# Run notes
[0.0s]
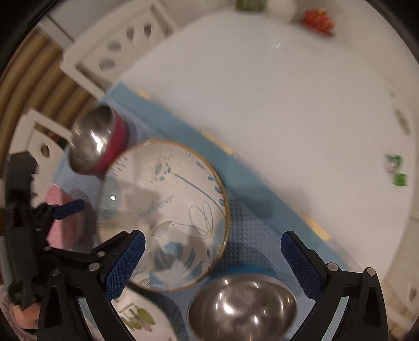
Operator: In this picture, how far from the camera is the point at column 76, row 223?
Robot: 197 mm
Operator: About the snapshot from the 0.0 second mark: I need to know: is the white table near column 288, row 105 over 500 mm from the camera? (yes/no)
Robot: No
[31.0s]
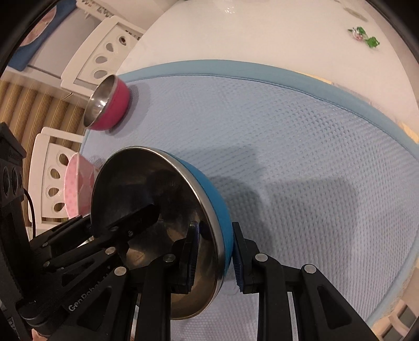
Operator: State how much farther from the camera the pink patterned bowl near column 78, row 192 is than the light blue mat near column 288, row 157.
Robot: 34 mm
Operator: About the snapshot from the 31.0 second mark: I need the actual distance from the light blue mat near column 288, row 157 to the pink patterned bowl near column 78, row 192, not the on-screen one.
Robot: 268 mm
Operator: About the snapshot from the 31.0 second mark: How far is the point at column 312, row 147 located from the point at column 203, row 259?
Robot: 142 mm
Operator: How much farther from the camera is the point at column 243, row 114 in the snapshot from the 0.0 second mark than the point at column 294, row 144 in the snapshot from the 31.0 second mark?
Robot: 74 mm
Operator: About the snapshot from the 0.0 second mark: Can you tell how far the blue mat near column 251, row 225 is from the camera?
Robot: 184 mm
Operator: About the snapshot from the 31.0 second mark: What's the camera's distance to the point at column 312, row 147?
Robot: 131 mm
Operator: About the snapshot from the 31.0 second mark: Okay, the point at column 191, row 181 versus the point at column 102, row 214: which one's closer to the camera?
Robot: The point at column 191, row 181
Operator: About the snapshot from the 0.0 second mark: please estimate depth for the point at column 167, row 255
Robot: 198 mm
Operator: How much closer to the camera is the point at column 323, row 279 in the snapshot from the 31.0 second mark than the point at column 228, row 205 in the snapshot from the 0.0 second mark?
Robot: 133 mm
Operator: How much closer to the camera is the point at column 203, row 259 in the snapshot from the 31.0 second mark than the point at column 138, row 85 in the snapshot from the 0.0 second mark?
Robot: 151 mm
